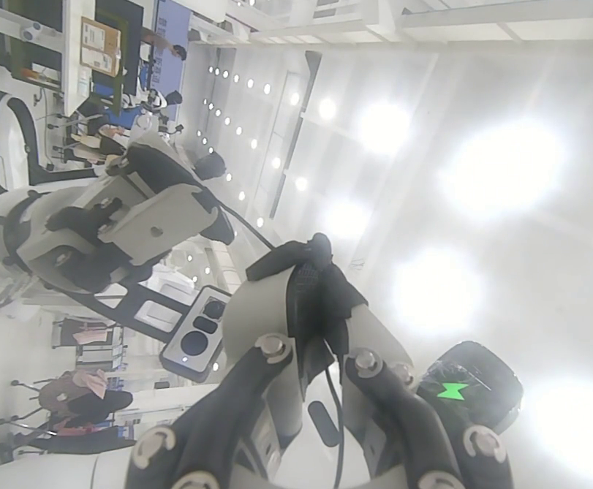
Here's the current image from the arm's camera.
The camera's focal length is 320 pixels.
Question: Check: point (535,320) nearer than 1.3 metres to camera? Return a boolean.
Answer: False

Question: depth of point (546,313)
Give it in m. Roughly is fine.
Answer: Around 2.1 metres.

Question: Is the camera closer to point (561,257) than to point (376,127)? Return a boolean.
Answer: True

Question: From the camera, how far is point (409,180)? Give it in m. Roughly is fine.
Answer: Around 3.2 metres.

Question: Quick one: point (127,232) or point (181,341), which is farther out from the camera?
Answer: Point (181,341).

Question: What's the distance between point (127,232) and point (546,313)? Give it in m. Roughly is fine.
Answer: Around 2.7 metres.

